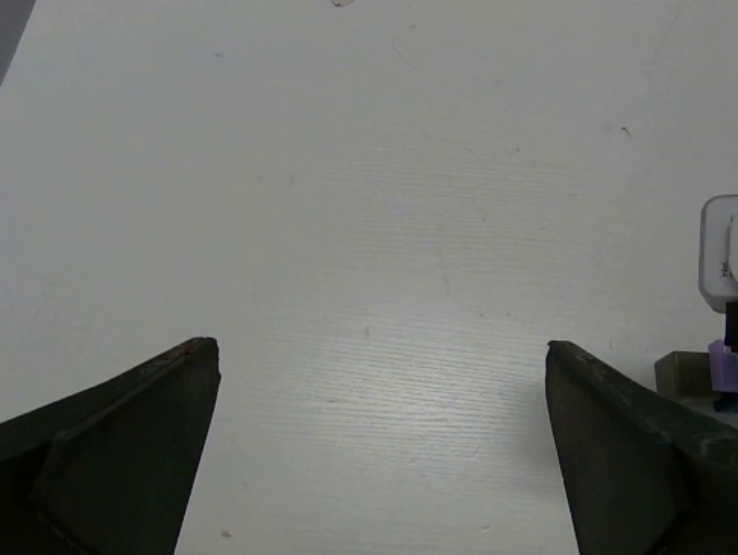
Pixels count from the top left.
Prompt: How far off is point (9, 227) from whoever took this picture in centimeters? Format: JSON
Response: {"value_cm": 45.4}

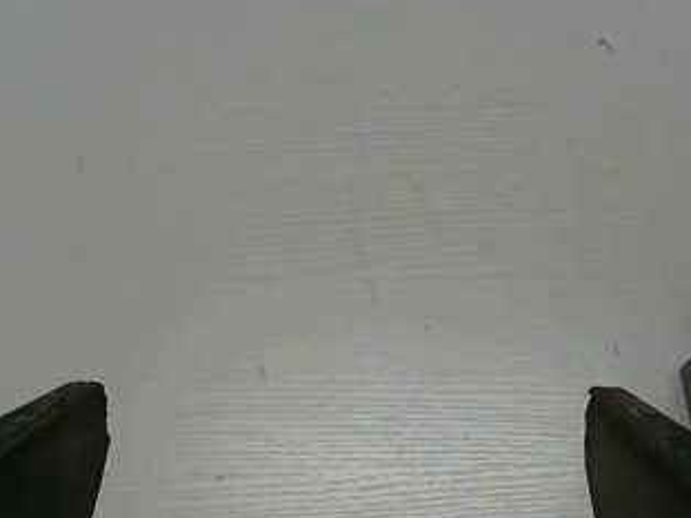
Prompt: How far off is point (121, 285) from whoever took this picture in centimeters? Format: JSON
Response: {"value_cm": 42.6}

